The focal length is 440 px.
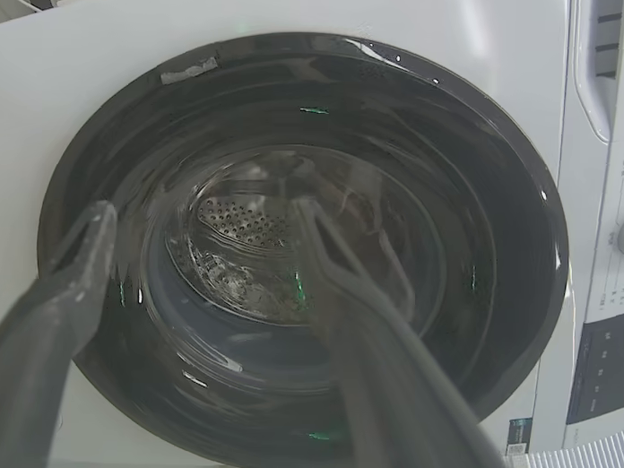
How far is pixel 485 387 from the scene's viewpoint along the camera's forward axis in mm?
502

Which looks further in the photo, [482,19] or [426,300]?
[426,300]

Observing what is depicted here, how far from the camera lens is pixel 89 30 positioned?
1.103 ft

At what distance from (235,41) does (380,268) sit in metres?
0.275

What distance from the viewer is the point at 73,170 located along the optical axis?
370 millimetres

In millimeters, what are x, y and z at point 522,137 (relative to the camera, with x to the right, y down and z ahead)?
(167, -79, 389)

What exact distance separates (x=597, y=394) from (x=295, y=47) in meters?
0.545

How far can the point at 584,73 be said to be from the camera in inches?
15.82

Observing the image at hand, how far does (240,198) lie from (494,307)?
261 millimetres

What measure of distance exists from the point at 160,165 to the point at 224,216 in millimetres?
107

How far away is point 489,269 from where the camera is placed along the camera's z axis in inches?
17.44

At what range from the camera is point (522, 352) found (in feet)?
1.589

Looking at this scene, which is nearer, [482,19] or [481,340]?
[482,19]

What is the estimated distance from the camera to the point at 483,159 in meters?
0.384

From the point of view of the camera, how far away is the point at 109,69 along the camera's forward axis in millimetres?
352

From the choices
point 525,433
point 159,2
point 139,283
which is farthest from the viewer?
point 525,433

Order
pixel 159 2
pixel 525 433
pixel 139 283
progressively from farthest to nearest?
1. pixel 525 433
2. pixel 139 283
3. pixel 159 2

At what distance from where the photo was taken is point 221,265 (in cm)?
51.3

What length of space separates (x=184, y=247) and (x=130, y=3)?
0.256 m

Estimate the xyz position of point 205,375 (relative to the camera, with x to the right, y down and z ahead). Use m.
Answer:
(-0.125, 0.168, 0.524)

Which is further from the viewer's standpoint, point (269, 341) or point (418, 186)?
point (269, 341)

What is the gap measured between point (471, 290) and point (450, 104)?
0.186 metres

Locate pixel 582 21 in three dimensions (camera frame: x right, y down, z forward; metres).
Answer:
(0.214, -0.171, 0.378)
